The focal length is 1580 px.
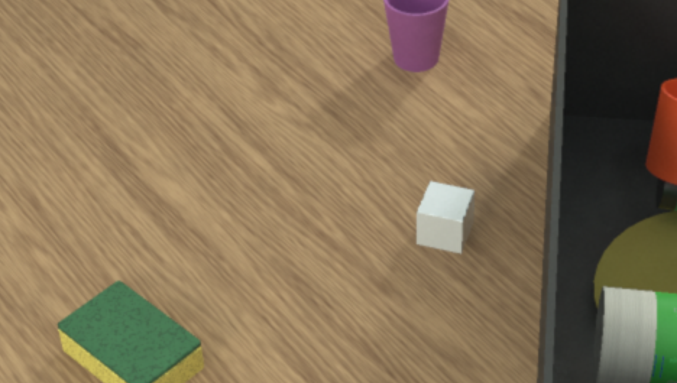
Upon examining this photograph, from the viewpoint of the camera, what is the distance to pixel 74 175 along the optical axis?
155.0cm

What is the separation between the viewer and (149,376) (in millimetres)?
1321

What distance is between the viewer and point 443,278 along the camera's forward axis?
143.5 cm

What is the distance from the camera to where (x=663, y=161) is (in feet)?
4.585

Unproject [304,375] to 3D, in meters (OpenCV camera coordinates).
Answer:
(-0.029, 0.157, 1.361)

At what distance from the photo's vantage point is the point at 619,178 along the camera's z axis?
151.7 cm

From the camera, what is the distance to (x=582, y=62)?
5.039ft

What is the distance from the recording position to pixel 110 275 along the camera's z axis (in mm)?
1453

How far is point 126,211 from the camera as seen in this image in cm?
151.2

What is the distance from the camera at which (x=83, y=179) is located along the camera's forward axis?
1545mm

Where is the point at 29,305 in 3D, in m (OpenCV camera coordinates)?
(-0.273, 0.101, 1.430)
